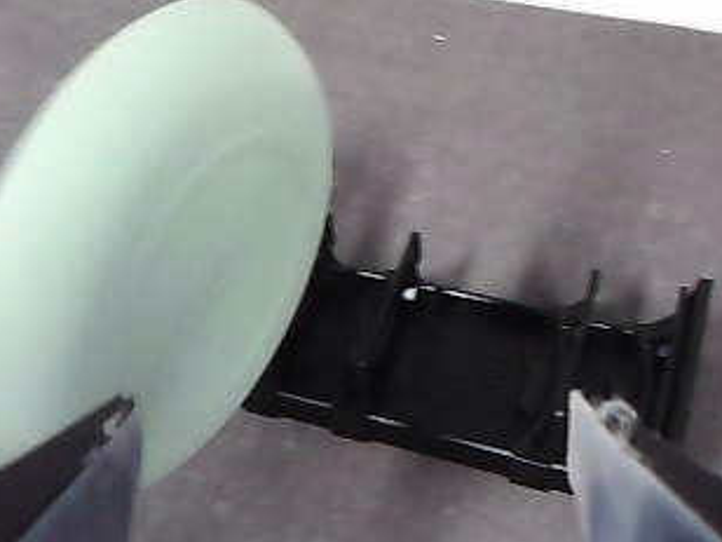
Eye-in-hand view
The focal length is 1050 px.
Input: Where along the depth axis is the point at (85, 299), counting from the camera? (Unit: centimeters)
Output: 35.6 cm, roughly.
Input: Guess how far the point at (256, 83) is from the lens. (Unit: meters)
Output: Depth: 0.404 m.
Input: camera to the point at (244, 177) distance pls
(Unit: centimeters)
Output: That's 41.3 cm.
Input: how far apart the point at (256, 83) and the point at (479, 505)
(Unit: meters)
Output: Just about 0.322 m.
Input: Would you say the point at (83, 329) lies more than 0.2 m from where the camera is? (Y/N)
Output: Y
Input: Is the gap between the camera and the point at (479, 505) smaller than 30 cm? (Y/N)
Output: N
